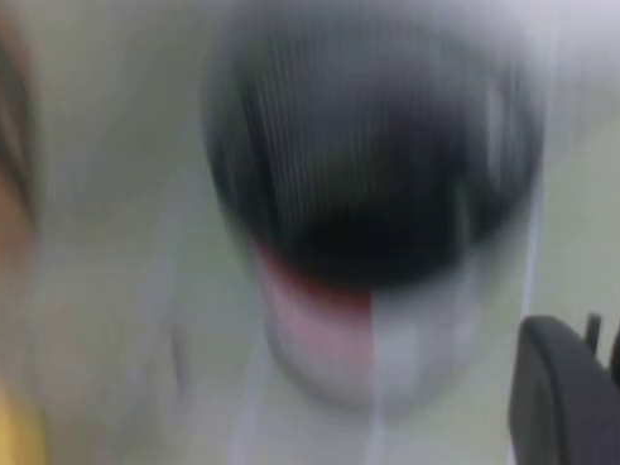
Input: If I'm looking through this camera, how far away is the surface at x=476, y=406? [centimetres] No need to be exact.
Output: Roughly 29 centimeters.
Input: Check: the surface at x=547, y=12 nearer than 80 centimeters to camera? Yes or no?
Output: Yes.
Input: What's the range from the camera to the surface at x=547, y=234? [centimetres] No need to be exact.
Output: That's 32 centimeters.
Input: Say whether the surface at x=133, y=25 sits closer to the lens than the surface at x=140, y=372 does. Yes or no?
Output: No.
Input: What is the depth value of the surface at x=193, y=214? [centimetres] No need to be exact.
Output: 33 centimeters.
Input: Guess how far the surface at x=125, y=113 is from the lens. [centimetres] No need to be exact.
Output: Close to 36 centimeters.
